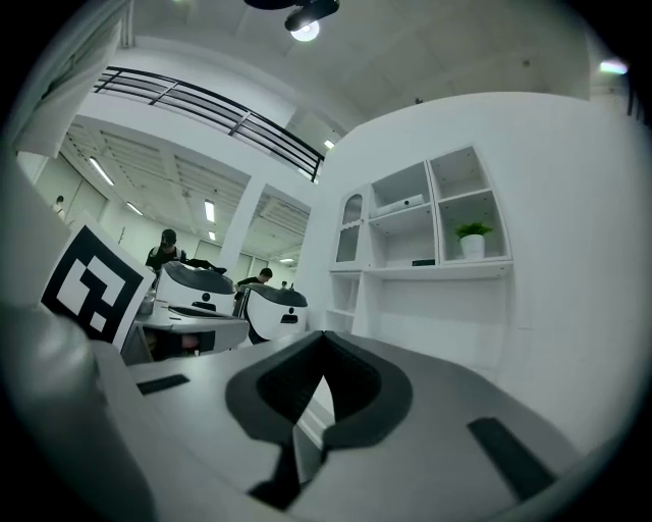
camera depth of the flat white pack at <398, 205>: 0.78m
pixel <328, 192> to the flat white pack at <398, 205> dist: 1.41m
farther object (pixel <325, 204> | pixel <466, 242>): Pixel <325, 204>
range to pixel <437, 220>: 0.60m
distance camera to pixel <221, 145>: 1.56m
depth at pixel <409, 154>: 1.05m
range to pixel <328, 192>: 2.00m
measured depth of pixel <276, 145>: 2.25m
